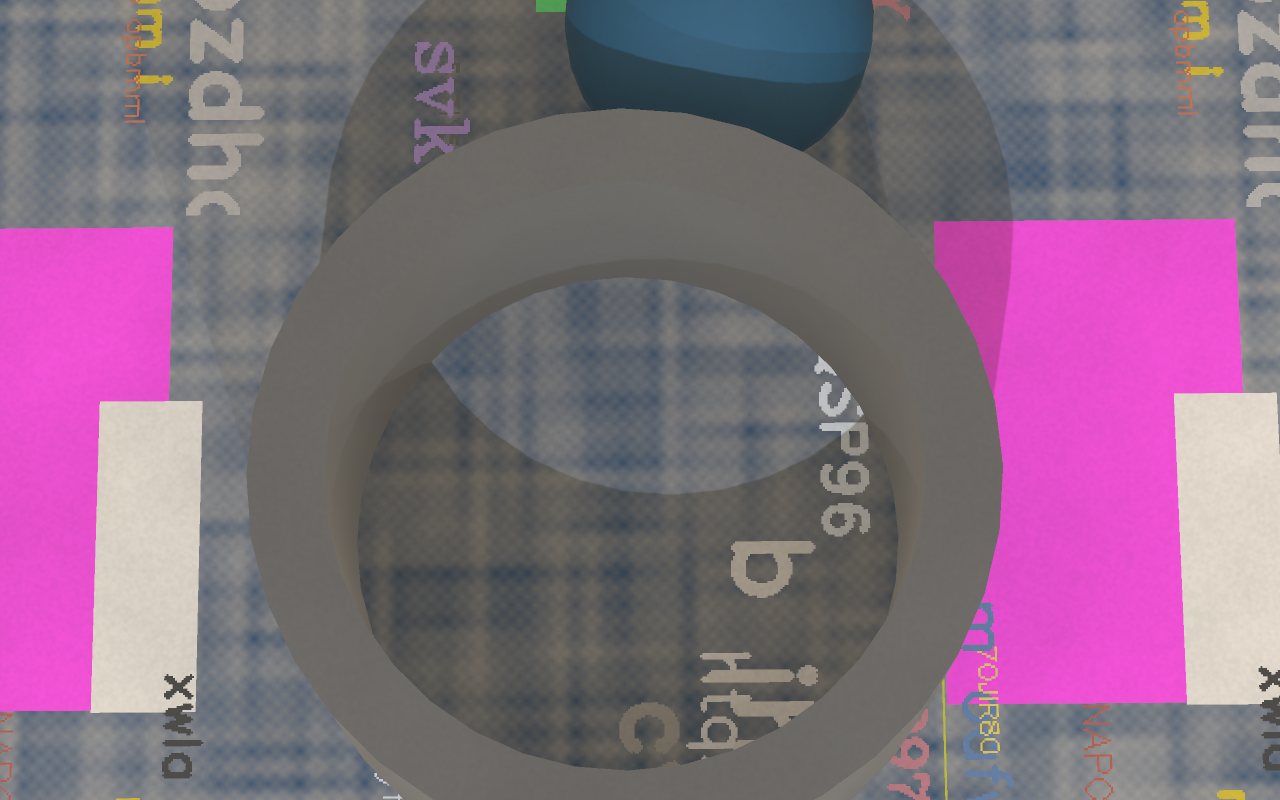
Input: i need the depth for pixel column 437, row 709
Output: approx. 419 millimeters
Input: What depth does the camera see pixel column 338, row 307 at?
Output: approx. 431 millimeters
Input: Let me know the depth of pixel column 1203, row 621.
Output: approx. 470 millimeters
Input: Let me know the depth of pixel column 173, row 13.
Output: approx. 490 millimeters
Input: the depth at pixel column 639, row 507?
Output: approx. 474 millimeters
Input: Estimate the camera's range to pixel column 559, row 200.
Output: approx. 439 millimeters
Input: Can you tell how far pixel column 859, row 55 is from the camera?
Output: approx. 459 millimeters
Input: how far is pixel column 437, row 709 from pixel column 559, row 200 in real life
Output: approx. 69 millimeters
